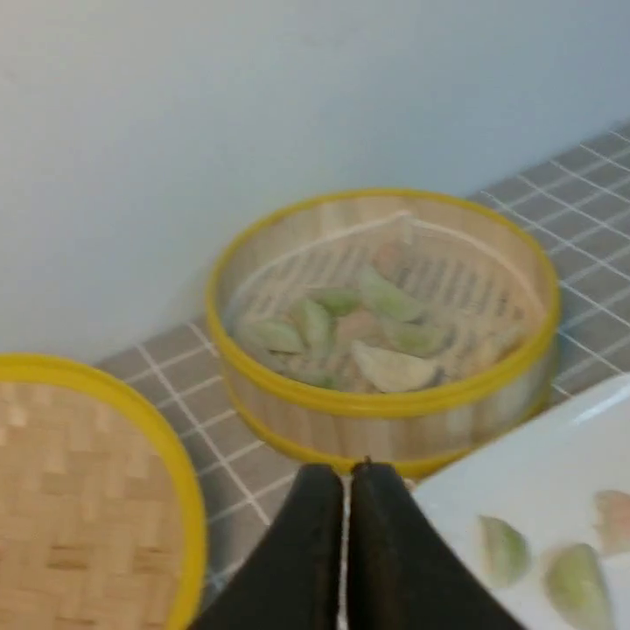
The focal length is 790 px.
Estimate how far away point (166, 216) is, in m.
0.619
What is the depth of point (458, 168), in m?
0.785
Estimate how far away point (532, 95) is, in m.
0.789
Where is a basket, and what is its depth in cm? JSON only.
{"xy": [479, 272], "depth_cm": 64.1}
